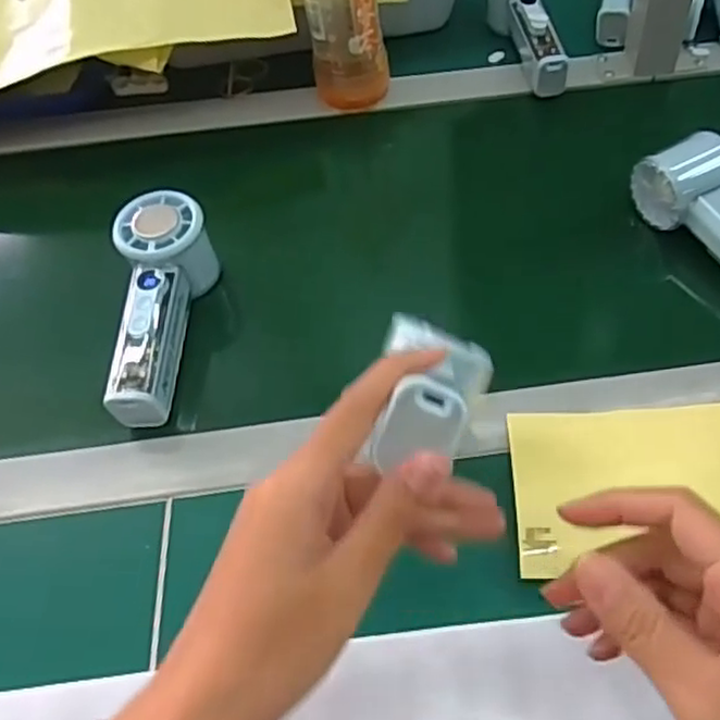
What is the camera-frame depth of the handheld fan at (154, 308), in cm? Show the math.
Edge pixels: (168, 189), (157, 427)
True size parallel to the image plane ≈ 15.8 cm
Apparent size = √((168 − 157)² + (427 − 189)²) = 238 px
Focal length ≈ 710 px
Distance from the camera = focal length × true size ÷ apparent size = 710 × 15.8 ÷ 238 = 47.1 cm
